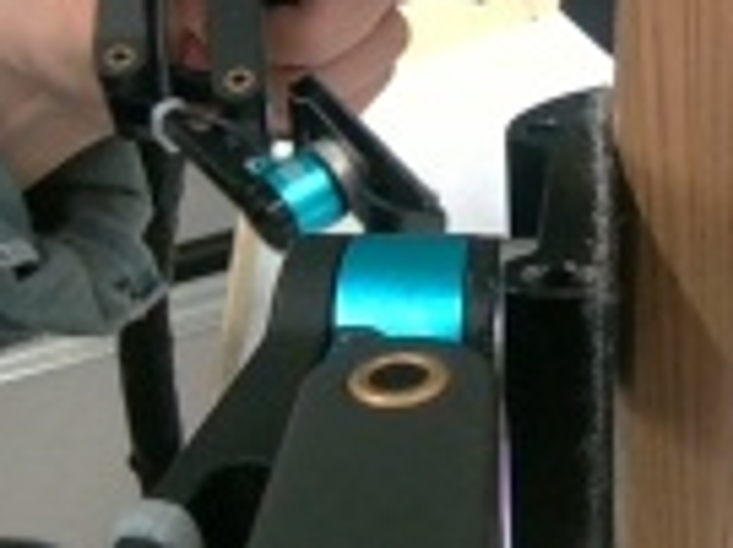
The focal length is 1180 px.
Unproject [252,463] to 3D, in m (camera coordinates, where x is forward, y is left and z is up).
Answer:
(0.075, 0.006, -0.011)

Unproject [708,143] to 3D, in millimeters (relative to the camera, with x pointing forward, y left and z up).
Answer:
(84, -25, 9)

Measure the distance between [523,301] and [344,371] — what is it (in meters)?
0.01

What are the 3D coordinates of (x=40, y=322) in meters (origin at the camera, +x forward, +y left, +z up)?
(0.433, 0.107, -0.015)

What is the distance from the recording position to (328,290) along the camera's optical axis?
0.280ft

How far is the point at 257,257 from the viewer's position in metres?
0.47

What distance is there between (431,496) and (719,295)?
0.04 metres

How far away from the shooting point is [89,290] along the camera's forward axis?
43.0 centimetres

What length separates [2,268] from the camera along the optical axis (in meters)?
0.41

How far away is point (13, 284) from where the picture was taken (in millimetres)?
419

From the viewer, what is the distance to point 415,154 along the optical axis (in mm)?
482

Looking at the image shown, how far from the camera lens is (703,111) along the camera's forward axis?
0.08 m

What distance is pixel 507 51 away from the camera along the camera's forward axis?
0.52m

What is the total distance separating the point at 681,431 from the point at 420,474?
4.3cm

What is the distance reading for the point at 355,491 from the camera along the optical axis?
62 millimetres
